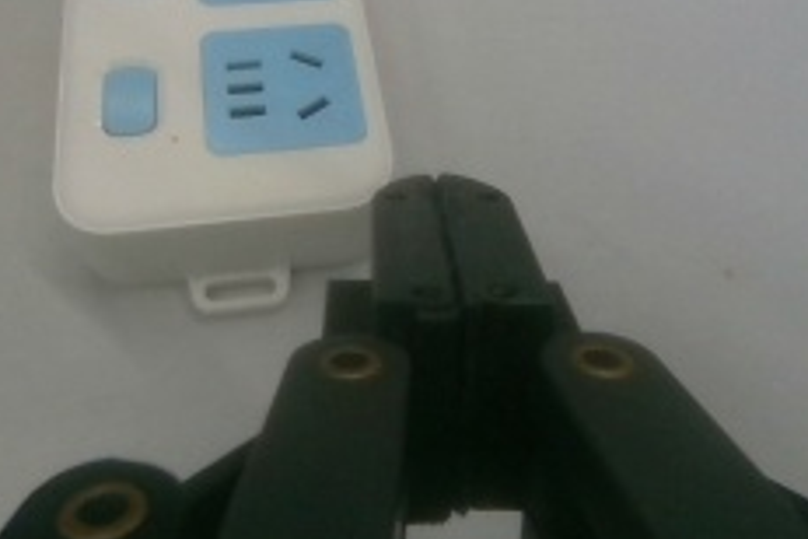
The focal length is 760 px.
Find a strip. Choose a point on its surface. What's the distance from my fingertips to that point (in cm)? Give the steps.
Where the fingertips would meet: at (426, 229), depth ≈ 11.2 cm
Strip: at (204, 29), depth ≈ 17.6 cm
Forward = object depth - fingertip depth = 17.6 - 11.2 = 6.4 cm
Right of the fingertips ≈ -4.6 cm
Down from the fingertips ≈ -4.2 cm
Straight-line distance = sqrt(forward^2 + right^2 + down^2) = sqrt(6.4^2 + (-4.6)^2 + (-4.2)^2) = 8.9 cm
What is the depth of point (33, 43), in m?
0.208
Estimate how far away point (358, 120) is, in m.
0.165
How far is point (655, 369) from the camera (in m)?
0.071
